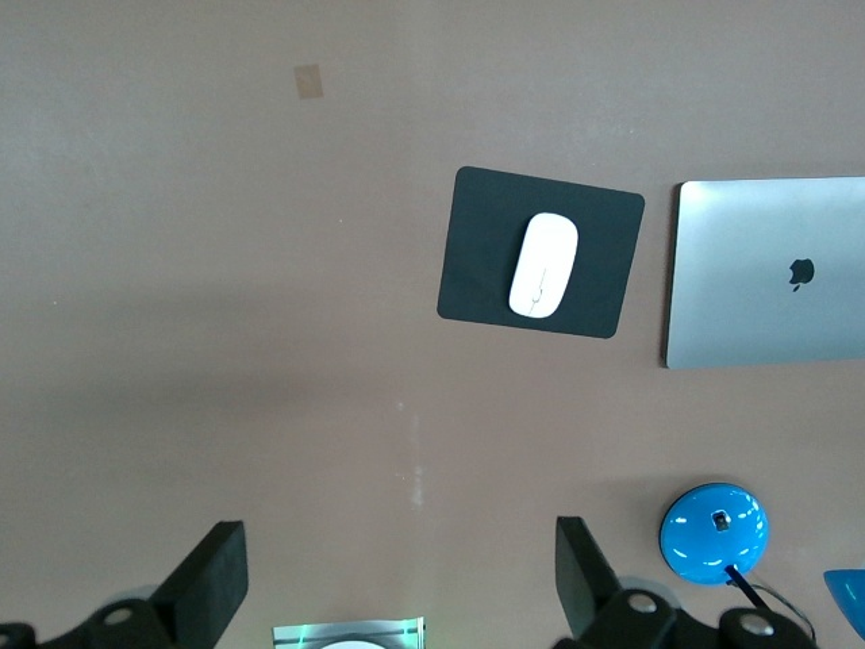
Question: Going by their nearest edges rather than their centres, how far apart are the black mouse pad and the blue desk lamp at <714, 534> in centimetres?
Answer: 23.3

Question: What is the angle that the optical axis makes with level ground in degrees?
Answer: 75

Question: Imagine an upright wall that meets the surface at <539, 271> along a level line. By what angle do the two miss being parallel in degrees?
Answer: 87

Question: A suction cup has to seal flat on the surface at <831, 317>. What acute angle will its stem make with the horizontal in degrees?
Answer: 89

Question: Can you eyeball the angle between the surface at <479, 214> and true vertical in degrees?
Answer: 90

